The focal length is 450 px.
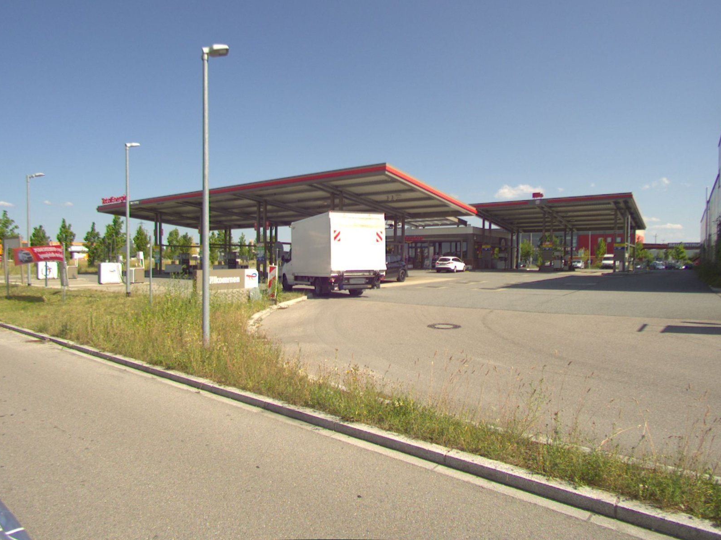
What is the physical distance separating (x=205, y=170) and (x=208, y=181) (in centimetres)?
18

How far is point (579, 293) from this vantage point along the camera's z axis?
20.0 m

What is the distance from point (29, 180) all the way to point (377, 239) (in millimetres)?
15889

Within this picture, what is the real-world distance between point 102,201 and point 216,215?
10.8 metres

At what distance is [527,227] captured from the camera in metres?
55.6

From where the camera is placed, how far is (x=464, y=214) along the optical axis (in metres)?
33.6

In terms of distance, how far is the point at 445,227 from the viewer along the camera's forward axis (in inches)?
1924

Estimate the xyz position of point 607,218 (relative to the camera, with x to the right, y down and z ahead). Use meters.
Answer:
(25.45, -5.18, 48.08)

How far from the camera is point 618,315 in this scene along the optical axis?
477 inches

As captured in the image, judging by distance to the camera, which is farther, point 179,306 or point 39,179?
point 39,179

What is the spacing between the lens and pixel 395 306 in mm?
14865

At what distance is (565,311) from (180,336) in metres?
10.5

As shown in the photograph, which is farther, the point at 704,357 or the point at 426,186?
the point at 426,186

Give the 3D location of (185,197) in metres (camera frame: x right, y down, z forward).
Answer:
(-13.23, -5.36, 33.24)

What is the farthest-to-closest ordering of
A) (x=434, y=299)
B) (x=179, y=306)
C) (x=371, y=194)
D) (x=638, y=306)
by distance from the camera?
1. (x=371, y=194)
2. (x=434, y=299)
3. (x=638, y=306)
4. (x=179, y=306)

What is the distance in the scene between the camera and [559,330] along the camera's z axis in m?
10.2

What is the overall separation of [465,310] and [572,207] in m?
34.0

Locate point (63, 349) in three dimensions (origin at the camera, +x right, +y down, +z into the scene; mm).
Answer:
(-6014, 1567, 8775)

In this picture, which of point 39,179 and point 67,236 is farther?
point 67,236

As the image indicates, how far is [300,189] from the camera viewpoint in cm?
2922

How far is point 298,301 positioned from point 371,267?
3.03m

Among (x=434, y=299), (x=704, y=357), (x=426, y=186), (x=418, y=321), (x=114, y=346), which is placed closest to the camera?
(x=704, y=357)

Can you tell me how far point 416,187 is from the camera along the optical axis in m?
26.0
